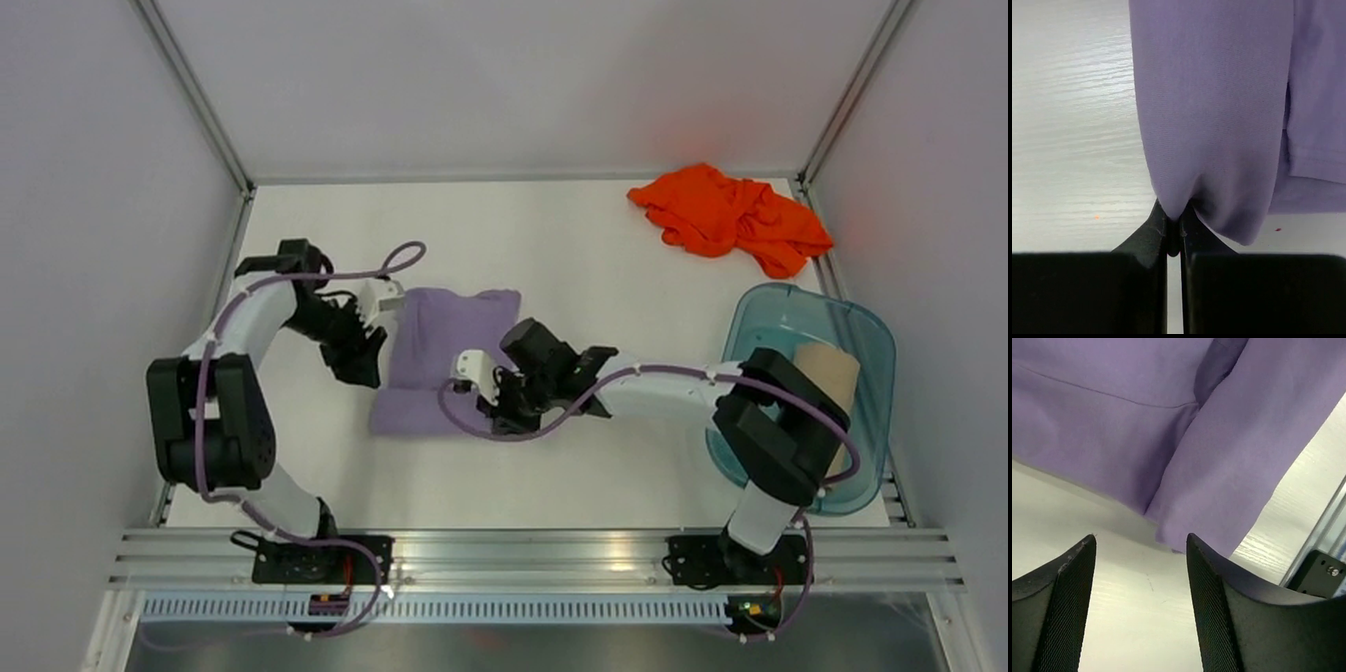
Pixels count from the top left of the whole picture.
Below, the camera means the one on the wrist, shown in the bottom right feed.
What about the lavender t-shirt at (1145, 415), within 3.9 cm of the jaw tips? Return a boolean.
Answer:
false
